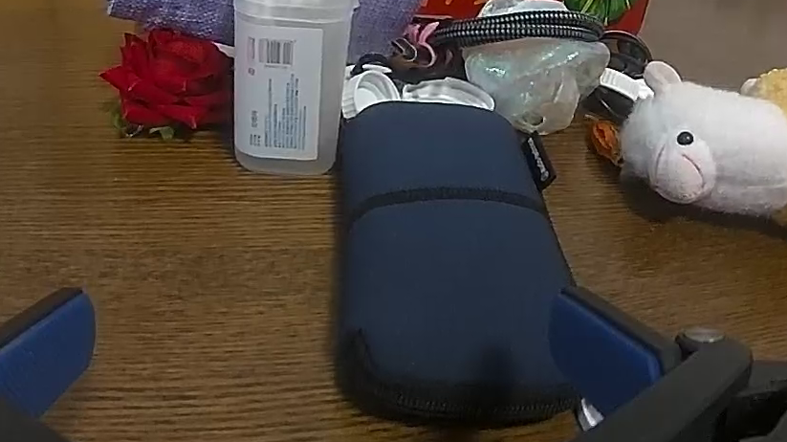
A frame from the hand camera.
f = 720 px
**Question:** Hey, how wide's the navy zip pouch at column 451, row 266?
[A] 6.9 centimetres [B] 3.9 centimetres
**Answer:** [A] 6.9 centimetres

